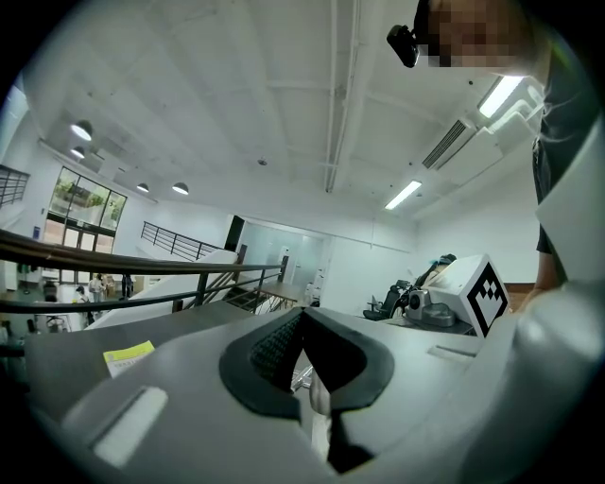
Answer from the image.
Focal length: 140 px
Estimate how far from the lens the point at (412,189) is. Approximately 2.07 m.
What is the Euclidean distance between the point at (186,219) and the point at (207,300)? Approximately 3.68 m.
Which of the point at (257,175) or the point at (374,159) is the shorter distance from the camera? The point at (374,159).
